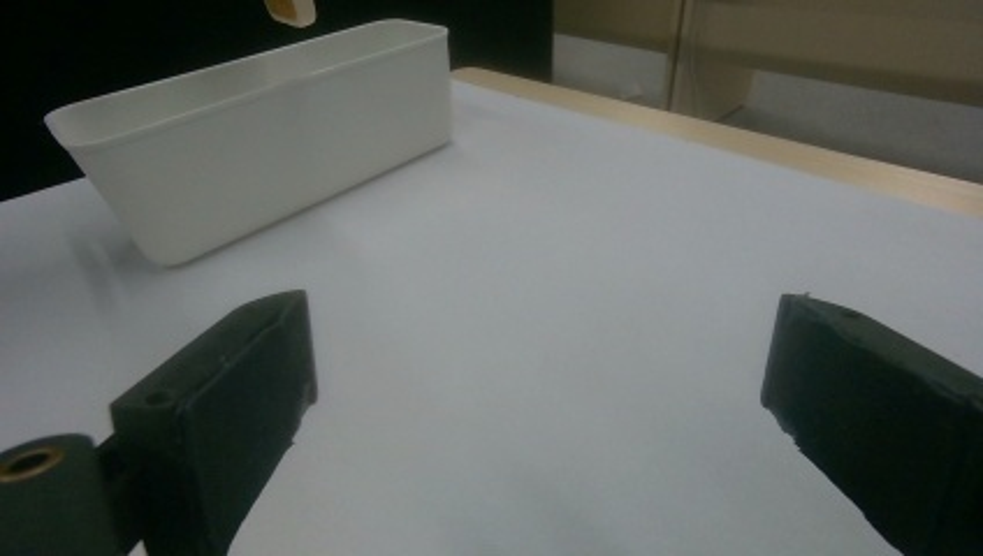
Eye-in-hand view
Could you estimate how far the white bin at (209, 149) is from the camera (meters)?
0.32 m
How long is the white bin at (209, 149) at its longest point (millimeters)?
254 mm
